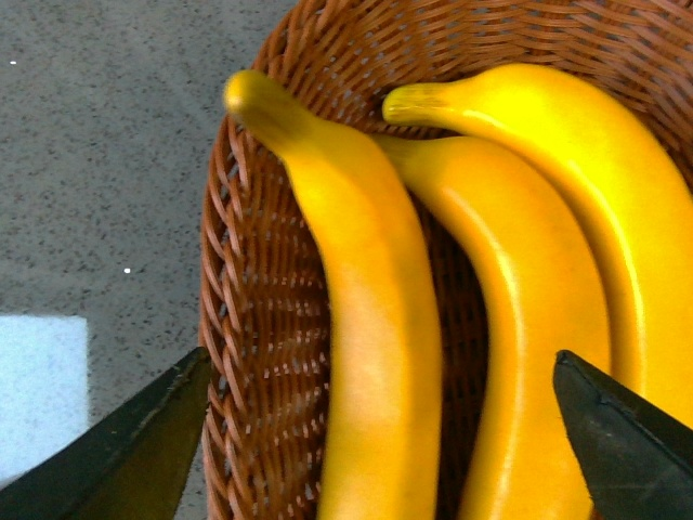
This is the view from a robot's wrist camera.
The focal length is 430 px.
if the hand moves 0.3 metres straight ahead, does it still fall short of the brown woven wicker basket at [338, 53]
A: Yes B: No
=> B
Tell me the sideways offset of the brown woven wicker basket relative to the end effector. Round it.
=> 0.01 metres to the left
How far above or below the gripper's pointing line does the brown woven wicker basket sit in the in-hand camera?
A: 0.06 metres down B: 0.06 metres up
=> B
